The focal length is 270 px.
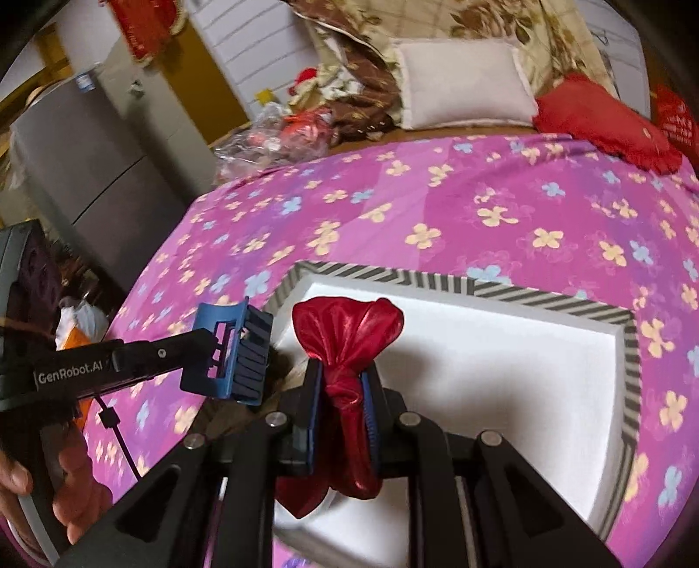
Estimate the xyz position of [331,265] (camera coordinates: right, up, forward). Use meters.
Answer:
(-0.006, 0.032, 0.260)

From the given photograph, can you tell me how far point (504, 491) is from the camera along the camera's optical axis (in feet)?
0.141

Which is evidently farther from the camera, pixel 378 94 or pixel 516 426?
pixel 378 94

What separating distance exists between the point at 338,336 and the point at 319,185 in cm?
43.0

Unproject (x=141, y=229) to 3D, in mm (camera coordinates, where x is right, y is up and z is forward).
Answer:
(-960, 341, 1025)

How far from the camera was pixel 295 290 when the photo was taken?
0.284 m

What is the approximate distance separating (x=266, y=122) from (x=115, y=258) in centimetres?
89.8

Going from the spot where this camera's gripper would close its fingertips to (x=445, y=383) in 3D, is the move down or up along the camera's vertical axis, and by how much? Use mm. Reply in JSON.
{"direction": "down", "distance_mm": 26}

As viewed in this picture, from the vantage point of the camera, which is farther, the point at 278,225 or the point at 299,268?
the point at 278,225

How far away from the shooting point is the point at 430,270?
0.256 meters

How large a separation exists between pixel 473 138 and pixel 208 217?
64.0cm

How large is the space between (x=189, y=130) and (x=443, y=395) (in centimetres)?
160.6

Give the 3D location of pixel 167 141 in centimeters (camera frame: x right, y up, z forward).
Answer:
(-102.7, 95.2, 116.3)

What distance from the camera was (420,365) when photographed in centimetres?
19.7

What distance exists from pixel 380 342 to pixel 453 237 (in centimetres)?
20.8

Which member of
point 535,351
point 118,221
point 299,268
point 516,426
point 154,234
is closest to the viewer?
point 516,426

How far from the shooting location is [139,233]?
101.7cm

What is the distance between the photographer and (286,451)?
70mm

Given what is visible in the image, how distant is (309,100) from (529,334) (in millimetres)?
936

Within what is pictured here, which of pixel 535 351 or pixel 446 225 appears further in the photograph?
pixel 446 225

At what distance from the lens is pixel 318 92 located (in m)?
0.700

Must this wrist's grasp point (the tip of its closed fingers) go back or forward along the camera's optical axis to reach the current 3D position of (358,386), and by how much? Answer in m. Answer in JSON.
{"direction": "back", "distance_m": 0.025}

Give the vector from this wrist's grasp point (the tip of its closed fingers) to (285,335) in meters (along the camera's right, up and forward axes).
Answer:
(-0.054, -0.001, 0.141)

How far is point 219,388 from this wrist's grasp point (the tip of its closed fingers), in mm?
79

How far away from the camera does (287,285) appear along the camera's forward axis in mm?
274

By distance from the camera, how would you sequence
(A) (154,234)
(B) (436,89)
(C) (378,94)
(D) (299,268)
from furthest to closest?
(A) (154,234) > (C) (378,94) > (B) (436,89) > (D) (299,268)

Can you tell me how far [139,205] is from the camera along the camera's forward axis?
3.239ft
